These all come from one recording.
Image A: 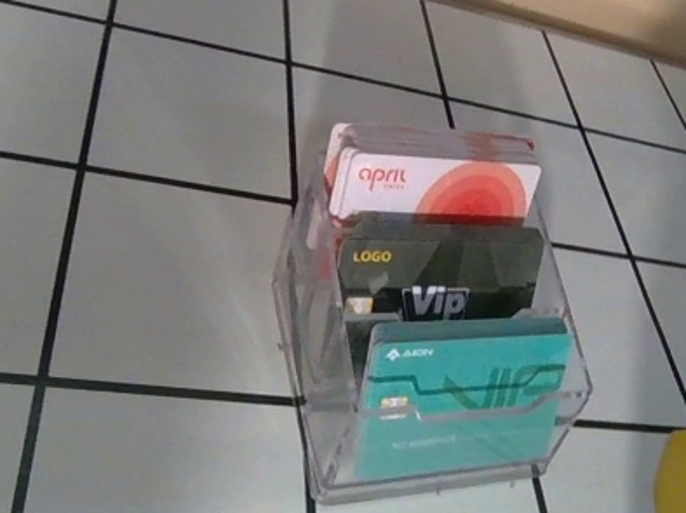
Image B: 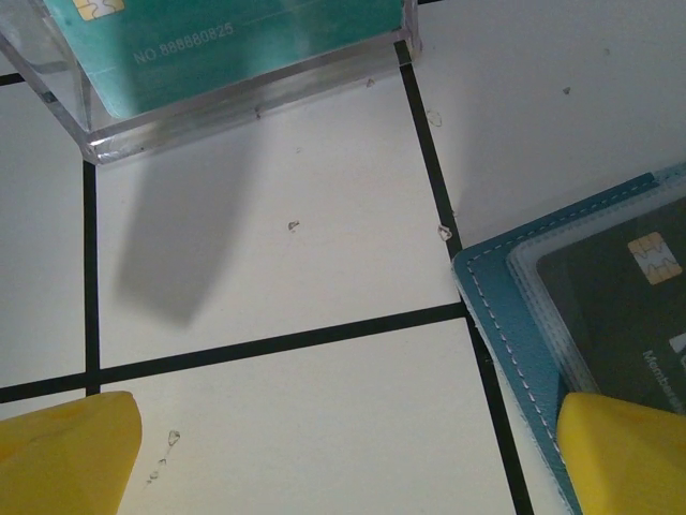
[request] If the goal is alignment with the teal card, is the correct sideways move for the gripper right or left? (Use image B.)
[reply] left
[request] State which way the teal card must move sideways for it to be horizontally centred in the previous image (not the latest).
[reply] left
